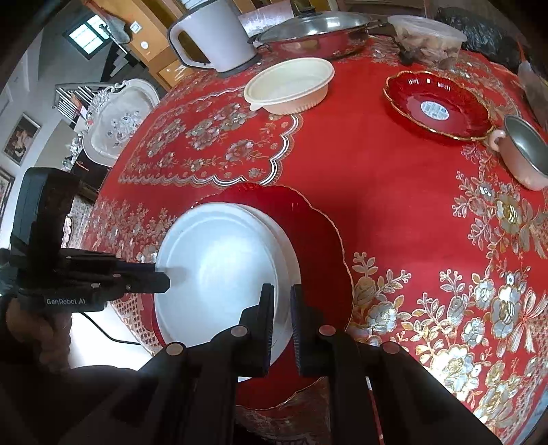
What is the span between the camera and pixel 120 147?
0.81 meters

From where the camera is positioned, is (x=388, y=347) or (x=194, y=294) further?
(x=194, y=294)

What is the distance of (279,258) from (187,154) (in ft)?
1.07

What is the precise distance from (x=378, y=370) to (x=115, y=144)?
49.70 inches

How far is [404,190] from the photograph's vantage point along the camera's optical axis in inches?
7.29

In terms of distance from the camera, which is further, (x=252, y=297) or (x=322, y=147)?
(x=322, y=147)

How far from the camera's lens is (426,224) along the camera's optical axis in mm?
166

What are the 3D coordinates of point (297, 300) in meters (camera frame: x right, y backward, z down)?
(0.010, -0.105, 0.034)

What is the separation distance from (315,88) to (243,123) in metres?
0.14

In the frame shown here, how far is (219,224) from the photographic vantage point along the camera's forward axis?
0.567ft

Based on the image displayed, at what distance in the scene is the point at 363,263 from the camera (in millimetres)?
178

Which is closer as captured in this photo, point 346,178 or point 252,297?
point 252,297

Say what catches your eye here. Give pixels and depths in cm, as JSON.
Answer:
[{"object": "cream bowl", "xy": [291, 86], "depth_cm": 31.0}]

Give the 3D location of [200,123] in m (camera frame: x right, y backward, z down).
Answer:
(-0.171, -0.388, -0.243)

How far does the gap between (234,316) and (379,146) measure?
0.24 m

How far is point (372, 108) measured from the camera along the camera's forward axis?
0.24 meters

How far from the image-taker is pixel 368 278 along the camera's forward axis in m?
0.17

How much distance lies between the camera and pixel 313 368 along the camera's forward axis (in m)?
0.07
